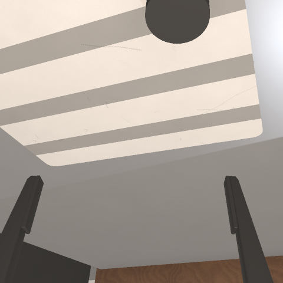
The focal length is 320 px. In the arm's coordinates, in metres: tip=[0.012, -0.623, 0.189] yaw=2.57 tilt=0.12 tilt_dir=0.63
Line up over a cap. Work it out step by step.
Cap: pixel (177, 19)
Going straight down, the gripper lands at: (150, 12)
Offset right in the picture ~ 0.016 m
Offset up in the picture ~ 0.007 m, ignoring height (the point only appears below the landing spot because of the viewpoint)
Picture right, in the arm's axes = (cos(yaw), sin(yaw)) = (cos(2.57), sin(2.57)) = (-0.841, 0.541)
Picture up, in the arm's axes = (-sin(yaw), cos(yaw)) = (-0.541, -0.841)
Move = offset right * picture right + offset up * picture up = 0.016 * (-0.841, 0.541) + 0.007 * (-0.541, -0.841) = (-0.017, 0.003) m
Goal = tip + move = (0.012, -0.623) + (-0.017, 0.003) = (-0.005, -0.620) m
Length of the move = sqrt((-0.017)**2 + 0.003**2) = 0.017 m
Lined up to begin with (within 0.02 m)? 0.017 < 0.02, so yes
